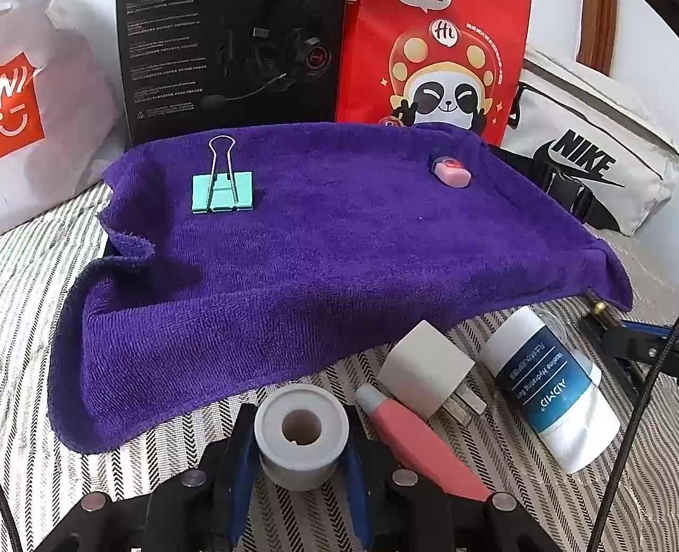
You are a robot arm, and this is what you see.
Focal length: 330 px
1. Determine whether the spot at pixel column 123, row 81 or the spot at pixel column 38, row 343 is closer to the camera.
spot at pixel column 38, row 343
2. What margin of depth does the spot at pixel column 486, row 119 have over the spot at pixel column 319, row 247 (millimetres)? Just the number.
169
3. Can you tell me which is farther away, the spot at pixel column 375, row 290 or the spot at pixel column 411, row 467?
spot at pixel column 375, row 290
4. What is the true 3D distance from the spot at pixel column 411, row 467 to the spot at pixel column 486, row 119 (millimetres)? Just the number.
409
5. dist the spot at pixel column 375, row 290 to the spot at pixel column 38, row 343 (millimetres)? Just the number.
175
6. Judge whether the spot at pixel column 517, row 191 lies more than 400mm away from the camera. (yes/no)
no
